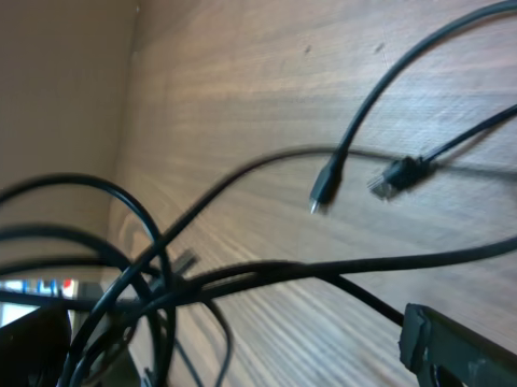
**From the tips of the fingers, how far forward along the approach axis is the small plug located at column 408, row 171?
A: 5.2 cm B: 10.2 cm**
B

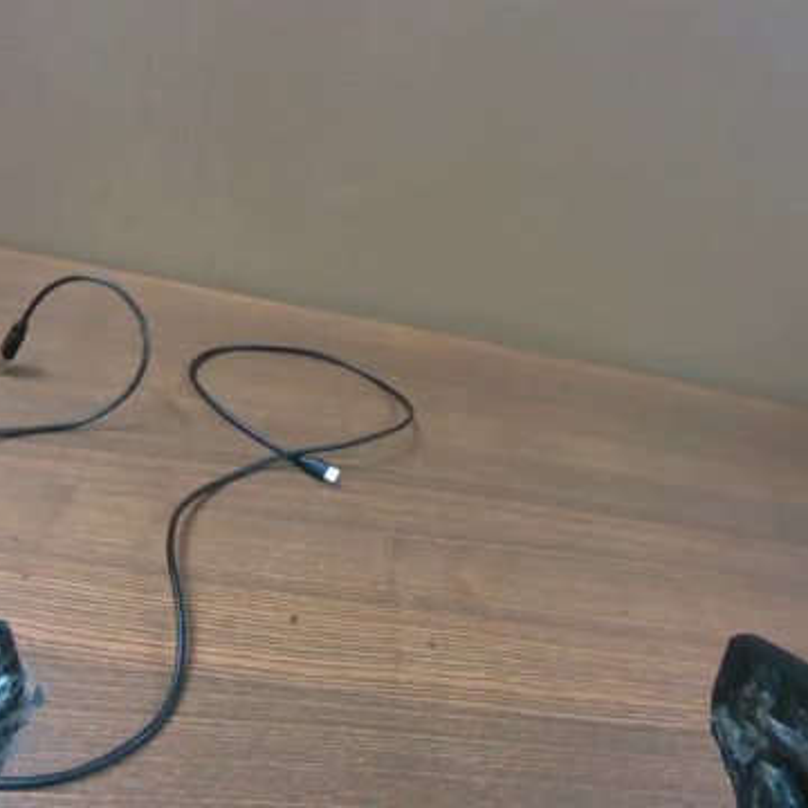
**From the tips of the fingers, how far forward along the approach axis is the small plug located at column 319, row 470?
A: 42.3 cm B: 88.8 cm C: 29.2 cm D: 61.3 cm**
C

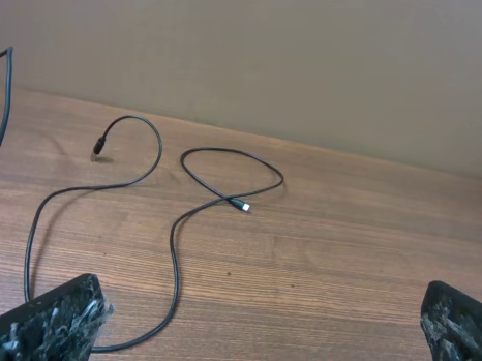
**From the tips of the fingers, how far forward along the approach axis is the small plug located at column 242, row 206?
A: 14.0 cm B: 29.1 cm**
B

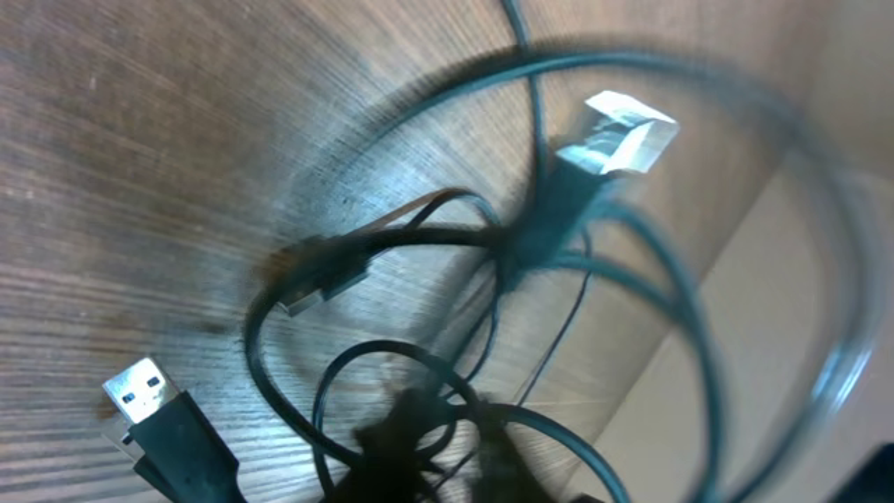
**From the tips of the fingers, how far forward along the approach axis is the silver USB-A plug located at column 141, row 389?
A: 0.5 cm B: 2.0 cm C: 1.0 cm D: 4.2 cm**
B

